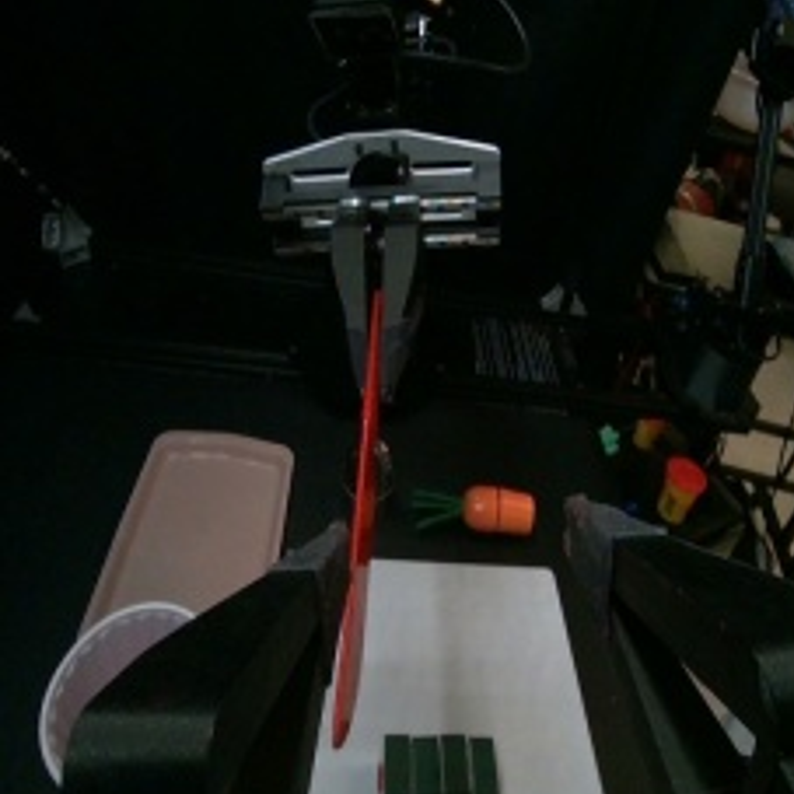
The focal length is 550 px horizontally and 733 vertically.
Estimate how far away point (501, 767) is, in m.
0.45
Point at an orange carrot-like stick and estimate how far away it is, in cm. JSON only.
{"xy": [487, 508], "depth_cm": 57.0}
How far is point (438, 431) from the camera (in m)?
0.66
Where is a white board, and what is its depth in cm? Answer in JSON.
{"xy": [487, 645], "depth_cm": 51.5}
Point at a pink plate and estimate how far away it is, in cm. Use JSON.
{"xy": [197, 543], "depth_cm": 50.9}
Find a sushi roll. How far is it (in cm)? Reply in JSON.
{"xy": [438, 774], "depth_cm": 40.0}
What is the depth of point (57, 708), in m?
0.32
